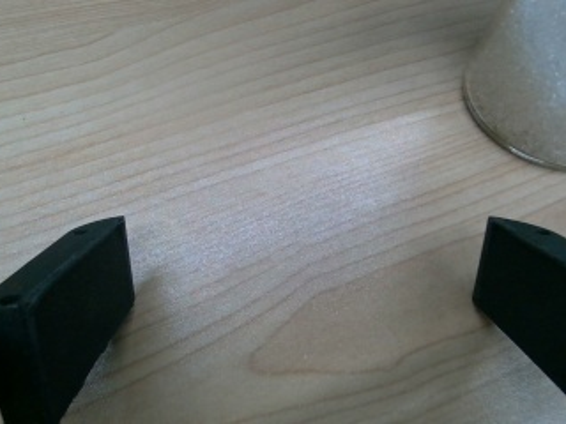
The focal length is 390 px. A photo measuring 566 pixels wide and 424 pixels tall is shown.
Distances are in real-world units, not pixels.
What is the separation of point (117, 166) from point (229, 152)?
4.8 cm

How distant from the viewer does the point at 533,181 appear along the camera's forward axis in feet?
0.555

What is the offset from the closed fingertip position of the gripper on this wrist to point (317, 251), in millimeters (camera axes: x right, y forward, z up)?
(9, 33, -8)

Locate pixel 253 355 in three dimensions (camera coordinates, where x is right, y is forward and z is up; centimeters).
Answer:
(-1.0, 12.8, -4.8)

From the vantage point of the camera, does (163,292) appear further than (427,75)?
No

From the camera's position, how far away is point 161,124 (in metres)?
0.171

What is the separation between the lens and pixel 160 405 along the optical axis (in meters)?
0.120

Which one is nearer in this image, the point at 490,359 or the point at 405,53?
the point at 490,359

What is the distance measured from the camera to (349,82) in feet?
0.622

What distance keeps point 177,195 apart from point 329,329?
0.259ft

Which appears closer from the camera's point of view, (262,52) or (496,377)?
(496,377)

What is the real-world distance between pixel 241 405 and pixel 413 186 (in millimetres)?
108

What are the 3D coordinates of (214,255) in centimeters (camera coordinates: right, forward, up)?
(-2.6, 14.4, -1.6)

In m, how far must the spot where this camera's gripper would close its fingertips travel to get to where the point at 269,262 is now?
0.033

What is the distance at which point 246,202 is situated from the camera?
15.5cm

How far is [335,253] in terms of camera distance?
5.80 inches

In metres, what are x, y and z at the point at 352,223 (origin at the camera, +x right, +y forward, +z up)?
(0.027, 0.154, -0.005)

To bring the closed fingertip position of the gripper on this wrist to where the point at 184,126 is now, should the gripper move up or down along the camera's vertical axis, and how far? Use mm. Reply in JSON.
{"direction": "up", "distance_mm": 46}

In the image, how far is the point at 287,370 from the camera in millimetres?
127

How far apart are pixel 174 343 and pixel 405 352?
0.258ft

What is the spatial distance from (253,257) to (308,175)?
43 millimetres

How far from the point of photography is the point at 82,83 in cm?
18.1

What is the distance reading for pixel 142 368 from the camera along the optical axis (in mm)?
124

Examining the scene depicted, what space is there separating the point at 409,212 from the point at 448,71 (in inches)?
3.38

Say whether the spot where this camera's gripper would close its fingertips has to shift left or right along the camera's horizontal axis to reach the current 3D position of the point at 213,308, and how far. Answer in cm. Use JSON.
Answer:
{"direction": "left", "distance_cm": 2.9}
